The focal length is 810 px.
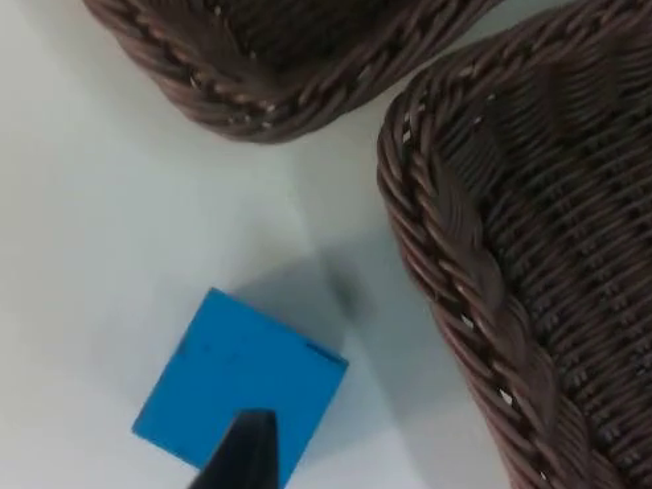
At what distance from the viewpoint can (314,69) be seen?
0.775 ft

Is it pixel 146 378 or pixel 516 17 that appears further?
pixel 516 17

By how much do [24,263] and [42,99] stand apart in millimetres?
61

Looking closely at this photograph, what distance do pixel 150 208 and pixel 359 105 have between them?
9.8cm

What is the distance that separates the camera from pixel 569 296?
0.285 metres

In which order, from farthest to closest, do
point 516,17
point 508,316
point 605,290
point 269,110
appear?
point 516,17
point 605,290
point 508,316
point 269,110

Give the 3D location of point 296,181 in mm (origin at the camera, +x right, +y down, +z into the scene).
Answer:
(-11, -23, 300)

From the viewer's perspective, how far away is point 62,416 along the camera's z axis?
28.4cm

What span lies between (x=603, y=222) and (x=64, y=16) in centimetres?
21.2

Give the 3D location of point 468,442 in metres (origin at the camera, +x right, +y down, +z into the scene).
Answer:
(0.050, 0.070, 0.290)

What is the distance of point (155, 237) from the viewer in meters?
0.294

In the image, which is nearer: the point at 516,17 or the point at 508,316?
the point at 508,316

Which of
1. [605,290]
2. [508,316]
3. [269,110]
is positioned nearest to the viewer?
[269,110]

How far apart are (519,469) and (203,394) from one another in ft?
0.306

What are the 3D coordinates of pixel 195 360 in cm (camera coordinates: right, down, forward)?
(-3.9, 3.5, 24.2)

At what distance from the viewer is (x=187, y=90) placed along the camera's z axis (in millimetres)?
230

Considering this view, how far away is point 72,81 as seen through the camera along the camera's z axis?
30.1cm

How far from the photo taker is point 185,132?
300 mm

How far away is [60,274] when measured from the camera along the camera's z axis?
291mm

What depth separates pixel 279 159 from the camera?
0.301 meters

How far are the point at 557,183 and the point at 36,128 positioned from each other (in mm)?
190

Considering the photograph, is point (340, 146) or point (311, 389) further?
point (340, 146)

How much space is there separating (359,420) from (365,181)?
8.7 centimetres
